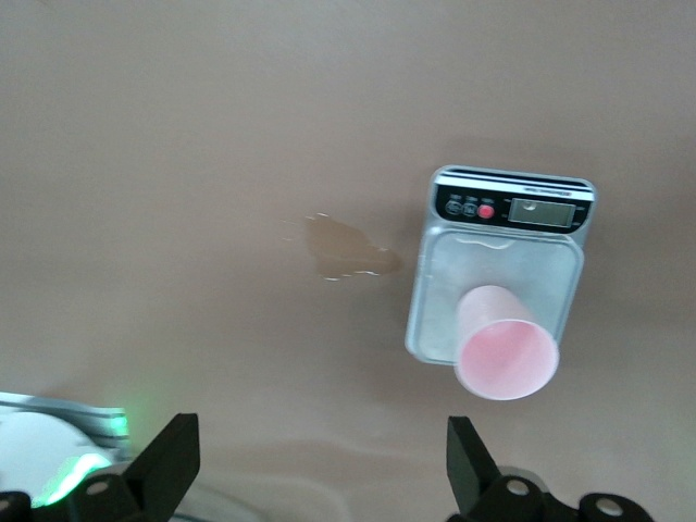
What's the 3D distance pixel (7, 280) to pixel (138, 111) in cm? About 27.0 centimetres.
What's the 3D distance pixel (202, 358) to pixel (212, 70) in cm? About 31.6 centimetres.
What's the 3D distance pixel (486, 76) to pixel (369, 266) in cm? About 20.5 centimetres.
